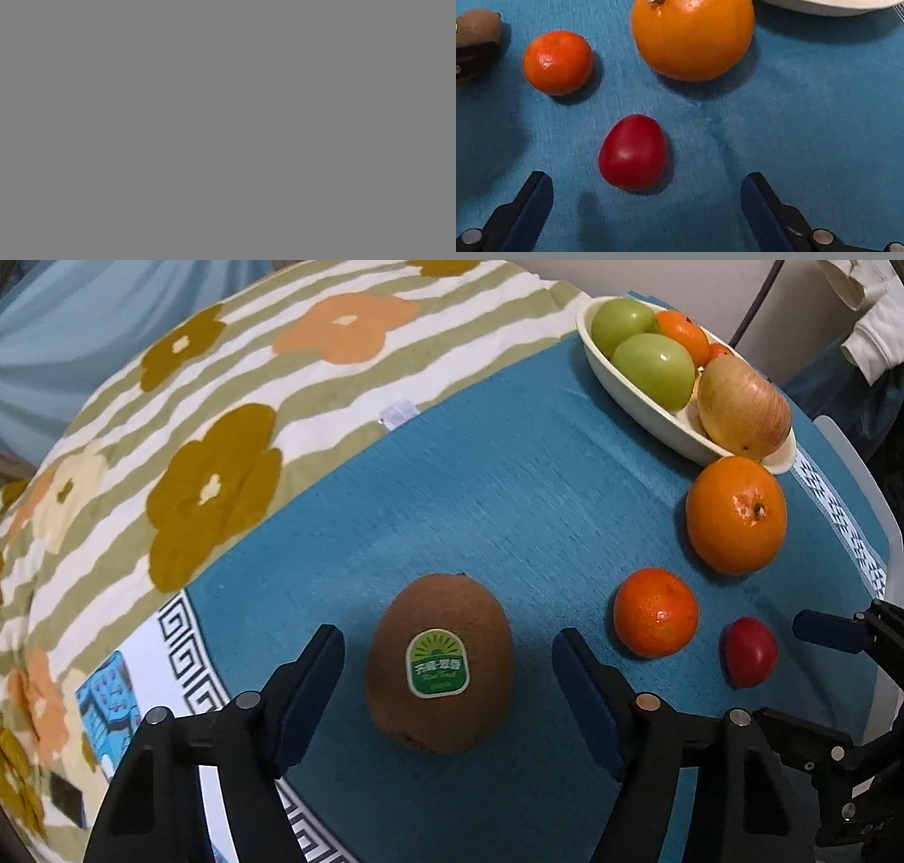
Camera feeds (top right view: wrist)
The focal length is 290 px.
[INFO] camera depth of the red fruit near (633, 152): 0.13 meters
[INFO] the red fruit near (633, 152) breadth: 0.03 meters
